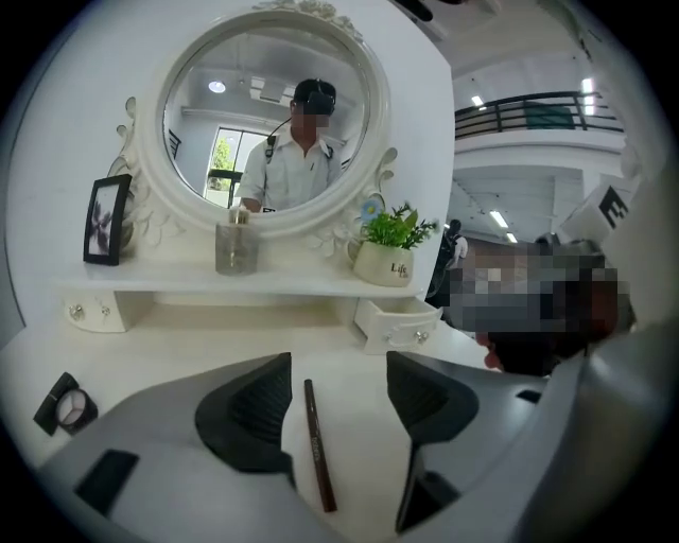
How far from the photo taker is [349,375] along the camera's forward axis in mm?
193

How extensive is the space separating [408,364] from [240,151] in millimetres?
415

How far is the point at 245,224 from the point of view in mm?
218

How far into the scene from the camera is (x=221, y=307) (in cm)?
28.0

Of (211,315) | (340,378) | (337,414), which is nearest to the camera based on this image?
(337,414)

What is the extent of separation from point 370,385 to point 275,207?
337 mm

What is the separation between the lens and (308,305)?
36.1cm

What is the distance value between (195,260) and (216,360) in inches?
7.45

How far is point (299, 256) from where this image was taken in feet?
1.082

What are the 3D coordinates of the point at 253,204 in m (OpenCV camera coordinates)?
(-0.163, -0.134, 0.277)

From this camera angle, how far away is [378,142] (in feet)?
0.994

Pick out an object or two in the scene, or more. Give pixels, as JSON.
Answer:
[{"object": "pencil", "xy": [317, 445]}, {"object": "round mirror", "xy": [271, 118]}]

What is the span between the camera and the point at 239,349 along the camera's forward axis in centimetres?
19.6

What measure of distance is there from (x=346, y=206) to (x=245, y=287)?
0.838 ft

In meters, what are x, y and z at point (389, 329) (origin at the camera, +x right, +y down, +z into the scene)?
(0.079, 0.085, 0.224)

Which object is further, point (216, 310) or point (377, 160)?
point (377, 160)

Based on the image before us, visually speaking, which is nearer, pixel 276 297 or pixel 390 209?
pixel 276 297

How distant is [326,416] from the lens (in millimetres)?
134
